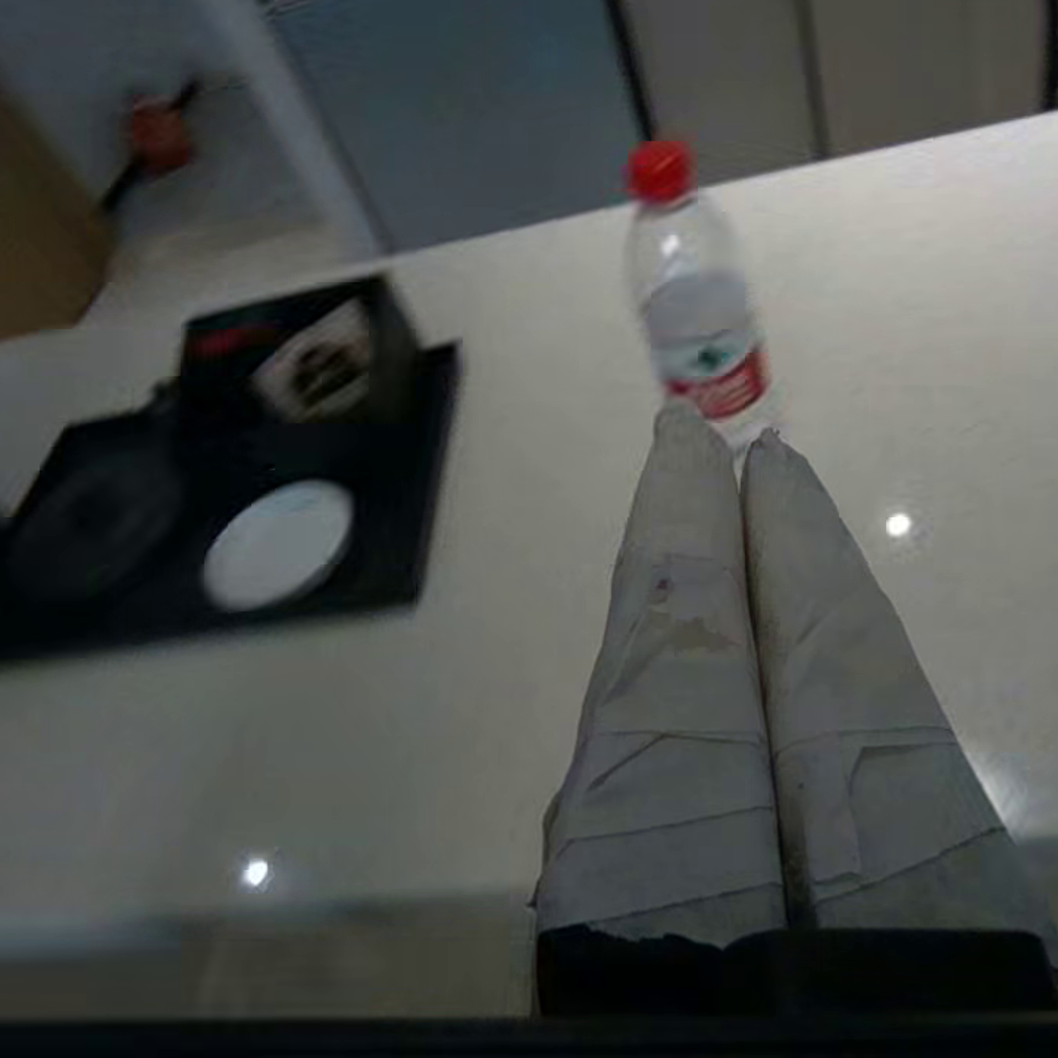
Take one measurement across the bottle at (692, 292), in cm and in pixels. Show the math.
Physical span ≈ 6.1 cm
Endpoints: (635, 309), (743, 277)
Span in pixels = √((743 − 635)² + (309 − 277)²) = 113 px
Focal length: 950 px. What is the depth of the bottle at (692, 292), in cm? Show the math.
Distance from the camera = focal length × physical span / span in pixels = 950 × 6.1 / 113 = 51.3 cm
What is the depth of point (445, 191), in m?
2.014
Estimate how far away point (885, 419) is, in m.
0.606
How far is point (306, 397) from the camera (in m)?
0.658
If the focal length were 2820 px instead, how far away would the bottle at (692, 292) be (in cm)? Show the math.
Distance from the camera = focal length × physical span / span in pixels = 2820 × 6.1 / 113 = 152.2 cm
